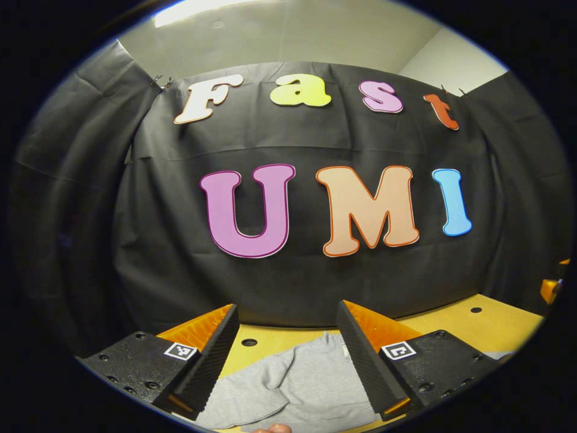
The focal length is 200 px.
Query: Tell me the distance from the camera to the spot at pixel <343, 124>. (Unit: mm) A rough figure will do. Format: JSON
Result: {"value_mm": 568}
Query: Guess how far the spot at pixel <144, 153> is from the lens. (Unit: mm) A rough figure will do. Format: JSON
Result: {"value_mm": 553}
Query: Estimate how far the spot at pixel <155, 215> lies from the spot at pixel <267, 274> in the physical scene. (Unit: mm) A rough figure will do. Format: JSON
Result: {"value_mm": 450}
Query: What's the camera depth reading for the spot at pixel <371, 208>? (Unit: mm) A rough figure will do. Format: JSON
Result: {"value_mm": 540}
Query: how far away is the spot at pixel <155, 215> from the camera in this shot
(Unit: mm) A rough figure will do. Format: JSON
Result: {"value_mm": 559}
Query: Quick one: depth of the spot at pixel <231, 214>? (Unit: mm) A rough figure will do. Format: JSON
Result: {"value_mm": 561}
